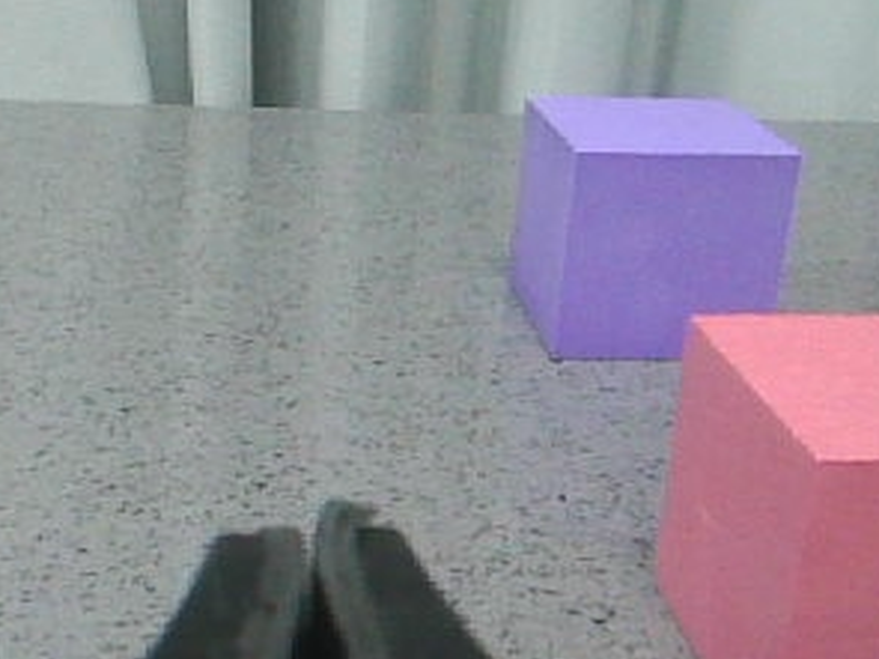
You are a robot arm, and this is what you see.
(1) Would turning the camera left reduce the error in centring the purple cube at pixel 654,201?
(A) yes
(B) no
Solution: B
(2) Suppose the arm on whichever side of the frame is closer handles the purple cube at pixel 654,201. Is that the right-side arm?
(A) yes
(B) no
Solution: A
